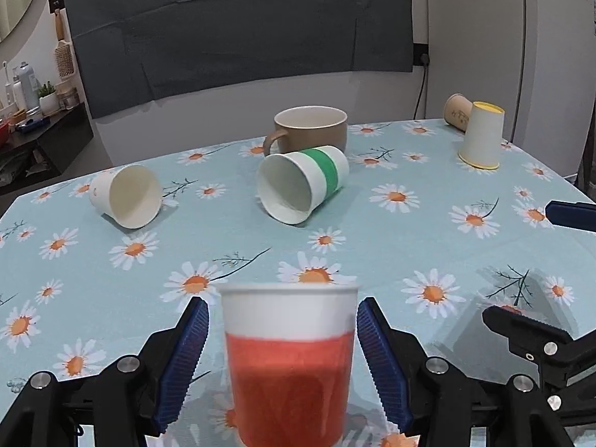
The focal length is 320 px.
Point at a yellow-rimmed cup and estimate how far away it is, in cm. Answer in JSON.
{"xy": [479, 150], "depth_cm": 39.5}
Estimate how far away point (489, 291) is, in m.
0.23
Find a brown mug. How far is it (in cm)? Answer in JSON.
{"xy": [308, 130], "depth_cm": 36.8}
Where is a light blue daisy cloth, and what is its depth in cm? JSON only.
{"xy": [64, 292], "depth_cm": 26.7}
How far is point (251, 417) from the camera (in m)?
0.11
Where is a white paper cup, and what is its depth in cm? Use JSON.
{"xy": [129, 194], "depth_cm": 33.2}
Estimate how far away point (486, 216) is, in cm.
31.2
